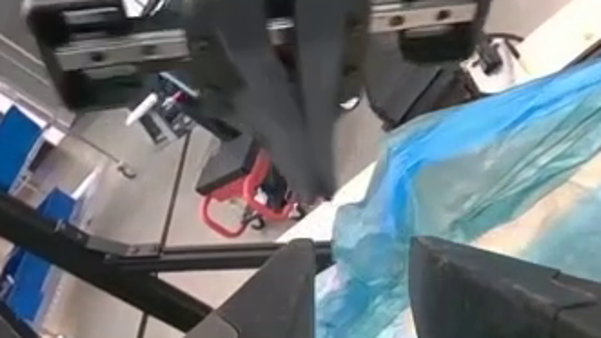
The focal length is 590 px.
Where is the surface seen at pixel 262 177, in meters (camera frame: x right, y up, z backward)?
(-0.149, -0.031, -2.303)

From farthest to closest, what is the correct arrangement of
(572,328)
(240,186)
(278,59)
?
(240,186), (278,59), (572,328)

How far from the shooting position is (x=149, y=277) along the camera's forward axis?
63.9 centimetres

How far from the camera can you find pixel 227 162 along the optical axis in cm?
243.7

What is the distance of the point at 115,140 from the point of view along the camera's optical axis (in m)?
5.051

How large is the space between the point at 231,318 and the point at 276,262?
20 mm

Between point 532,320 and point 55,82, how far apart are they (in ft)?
0.702

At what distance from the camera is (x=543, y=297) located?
6.4cm

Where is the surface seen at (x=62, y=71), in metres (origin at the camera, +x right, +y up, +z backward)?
(-0.094, 0.038, -0.231)

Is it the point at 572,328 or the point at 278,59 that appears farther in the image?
the point at 278,59

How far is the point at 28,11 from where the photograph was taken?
0.683 ft

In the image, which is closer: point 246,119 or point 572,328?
point 572,328

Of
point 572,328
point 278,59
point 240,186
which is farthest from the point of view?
point 240,186

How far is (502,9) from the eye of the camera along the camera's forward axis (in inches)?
84.26

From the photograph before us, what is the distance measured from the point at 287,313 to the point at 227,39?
14.6cm

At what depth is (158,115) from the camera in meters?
2.884

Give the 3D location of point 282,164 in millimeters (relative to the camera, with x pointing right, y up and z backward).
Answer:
(-6, 2, -200)

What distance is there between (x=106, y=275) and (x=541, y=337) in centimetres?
61.6

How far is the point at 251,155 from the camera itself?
2315 mm

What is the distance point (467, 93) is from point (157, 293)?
391mm

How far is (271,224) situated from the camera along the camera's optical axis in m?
2.443

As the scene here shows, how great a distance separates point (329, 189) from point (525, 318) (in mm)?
128
